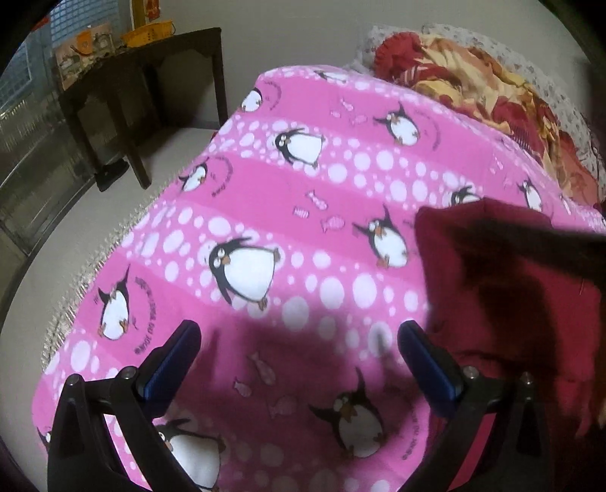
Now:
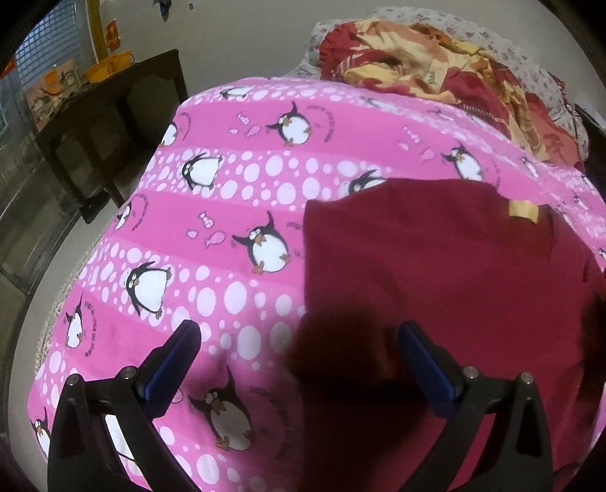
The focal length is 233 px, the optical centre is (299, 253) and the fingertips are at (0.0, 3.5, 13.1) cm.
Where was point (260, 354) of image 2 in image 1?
[391, 352]
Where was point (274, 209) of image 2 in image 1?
[389, 203]
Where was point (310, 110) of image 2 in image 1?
[416, 115]
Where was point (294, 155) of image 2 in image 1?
[404, 155]
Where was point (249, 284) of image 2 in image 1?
[377, 278]
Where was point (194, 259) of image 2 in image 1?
[309, 242]
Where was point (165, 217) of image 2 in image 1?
[260, 188]
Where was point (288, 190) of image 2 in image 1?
[399, 188]
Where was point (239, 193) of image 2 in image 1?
[351, 179]
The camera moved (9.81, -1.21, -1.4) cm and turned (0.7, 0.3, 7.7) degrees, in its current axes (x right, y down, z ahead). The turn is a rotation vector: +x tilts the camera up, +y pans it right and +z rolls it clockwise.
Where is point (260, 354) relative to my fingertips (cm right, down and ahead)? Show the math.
Match in image 1: (391, 352)
Lens distortion: too large to triangulate
Depth by eye: about 15.1 cm
Right of the camera: about -2.8 cm
Down from the camera: about 7.1 cm
From the fingertips = (right, down, depth) - fingertips = (-2.8, 7.1, 15.1) - (0.0, 3.5, 13.1) = (-2.8, 3.6, 2.0) cm
Would closing now pinch that exact spot? no
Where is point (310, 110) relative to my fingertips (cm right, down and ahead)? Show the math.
Match in image 1: (416, 115)
Lens distortion: too large to triangulate
Depth by eye: about 22.2 cm
Right of the camera: about 1.1 cm
Down from the camera: about -15.7 cm
From the fingertips = (right, down, depth) - fingertips = (1.1, -15.7, 22.2) - (0.0, 3.5, 13.1) = (1.1, -19.2, 9.1) cm
Would closing now pinch that exact spot? no
